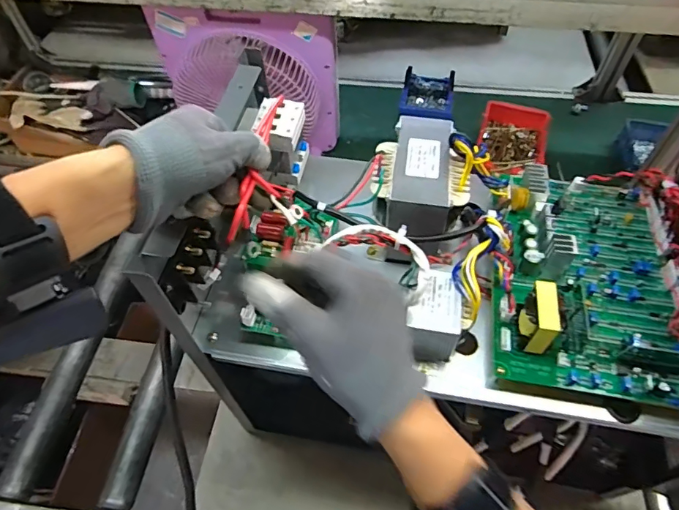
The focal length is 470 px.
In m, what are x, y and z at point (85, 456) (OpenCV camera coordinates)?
(-0.553, 0.438, 1.067)

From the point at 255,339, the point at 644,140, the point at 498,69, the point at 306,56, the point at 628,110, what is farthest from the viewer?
the point at 498,69

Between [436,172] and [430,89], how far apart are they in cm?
62.8

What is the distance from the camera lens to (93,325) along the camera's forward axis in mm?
290

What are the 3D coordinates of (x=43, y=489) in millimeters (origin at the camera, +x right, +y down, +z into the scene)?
(-603, 475, 1003)

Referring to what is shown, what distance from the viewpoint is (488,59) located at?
1.247 meters

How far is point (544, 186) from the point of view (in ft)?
1.588

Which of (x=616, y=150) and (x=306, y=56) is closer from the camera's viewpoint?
(x=306, y=56)

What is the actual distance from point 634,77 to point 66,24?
1.592 metres

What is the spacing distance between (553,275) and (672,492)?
0.346 m

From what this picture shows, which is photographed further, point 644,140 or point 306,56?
point 644,140

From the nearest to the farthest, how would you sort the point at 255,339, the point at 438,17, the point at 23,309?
1. the point at 23,309
2. the point at 255,339
3. the point at 438,17

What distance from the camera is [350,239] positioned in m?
0.410

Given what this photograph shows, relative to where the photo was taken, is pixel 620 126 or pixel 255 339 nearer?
pixel 255 339

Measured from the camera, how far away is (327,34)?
2.514ft

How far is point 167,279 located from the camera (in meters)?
0.389

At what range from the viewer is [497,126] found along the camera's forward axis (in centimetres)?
103.0

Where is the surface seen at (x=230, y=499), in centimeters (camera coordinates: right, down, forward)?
(-14.7, 33.2, 66.5)

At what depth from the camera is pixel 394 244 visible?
1.343 ft

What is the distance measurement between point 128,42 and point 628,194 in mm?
1423

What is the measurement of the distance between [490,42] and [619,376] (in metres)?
1.118

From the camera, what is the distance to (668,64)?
1115mm

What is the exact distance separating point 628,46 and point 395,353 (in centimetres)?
105.2
